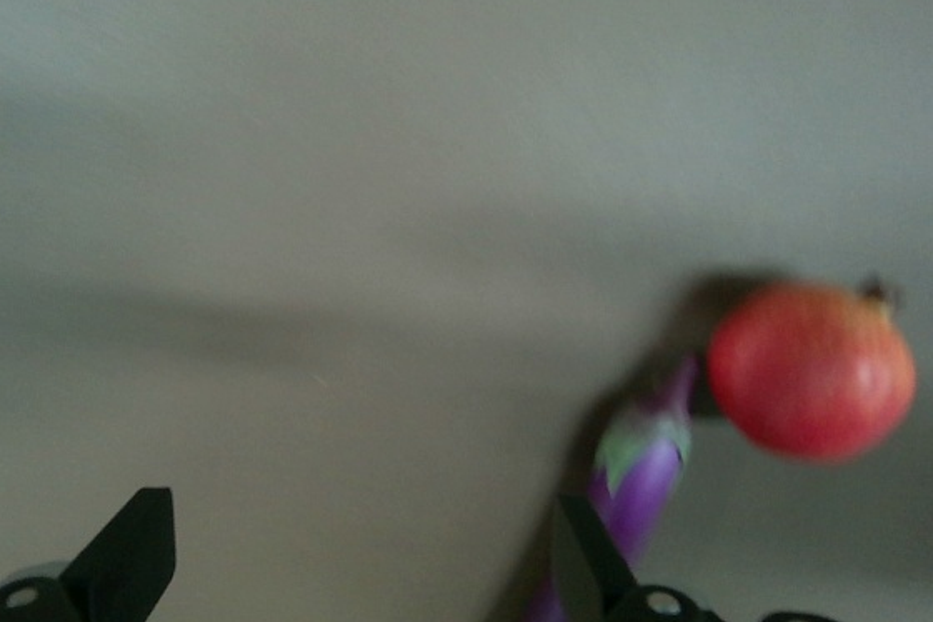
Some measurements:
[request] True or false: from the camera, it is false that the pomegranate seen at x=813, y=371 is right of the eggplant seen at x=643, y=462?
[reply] false
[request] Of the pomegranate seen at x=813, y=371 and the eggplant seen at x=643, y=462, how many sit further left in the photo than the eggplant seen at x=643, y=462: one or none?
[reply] none
